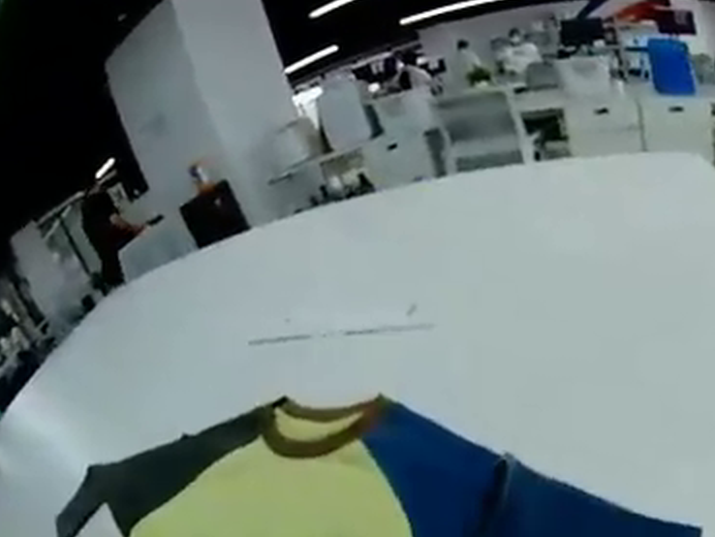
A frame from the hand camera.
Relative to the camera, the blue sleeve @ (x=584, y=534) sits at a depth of 6.4 in.
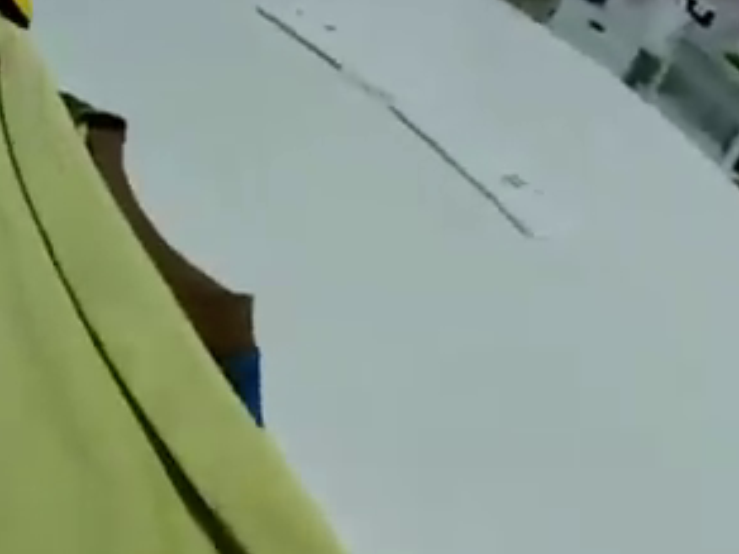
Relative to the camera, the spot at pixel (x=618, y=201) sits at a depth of 14.5 in.
